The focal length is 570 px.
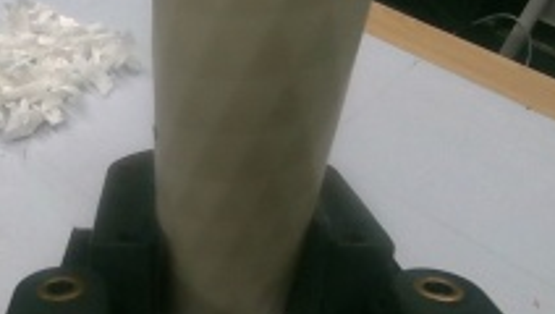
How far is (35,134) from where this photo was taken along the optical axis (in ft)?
1.001

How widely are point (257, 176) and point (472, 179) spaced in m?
0.306

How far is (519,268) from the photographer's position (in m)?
0.309

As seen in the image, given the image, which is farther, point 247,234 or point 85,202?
point 85,202

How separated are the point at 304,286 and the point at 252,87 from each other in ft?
0.123

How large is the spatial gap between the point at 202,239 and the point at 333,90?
2.7 centimetres

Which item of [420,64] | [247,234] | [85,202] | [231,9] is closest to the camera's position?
[231,9]

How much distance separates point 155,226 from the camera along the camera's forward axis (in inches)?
3.27

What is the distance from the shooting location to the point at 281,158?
0.233ft

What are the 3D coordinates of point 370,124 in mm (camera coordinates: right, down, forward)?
(56, -20, 377)

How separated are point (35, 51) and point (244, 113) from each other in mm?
309

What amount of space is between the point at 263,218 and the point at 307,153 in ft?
0.036

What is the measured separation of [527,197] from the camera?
0.354 metres

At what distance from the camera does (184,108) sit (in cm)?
6.7

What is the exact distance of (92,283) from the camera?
0.069 meters

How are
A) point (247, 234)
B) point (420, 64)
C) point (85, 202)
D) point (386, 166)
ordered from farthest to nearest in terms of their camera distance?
point (420, 64), point (386, 166), point (85, 202), point (247, 234)

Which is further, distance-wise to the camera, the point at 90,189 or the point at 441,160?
the point at 441,160

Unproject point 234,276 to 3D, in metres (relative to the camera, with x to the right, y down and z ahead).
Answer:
(-0.007, 0.018, 0.083)

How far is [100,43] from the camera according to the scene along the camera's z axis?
1.165ft

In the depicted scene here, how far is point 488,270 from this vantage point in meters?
0.303

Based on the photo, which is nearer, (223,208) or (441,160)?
(223,208)

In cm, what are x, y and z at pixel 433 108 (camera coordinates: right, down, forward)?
(10.0, -3.1, 40.5)

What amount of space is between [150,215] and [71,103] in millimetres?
273
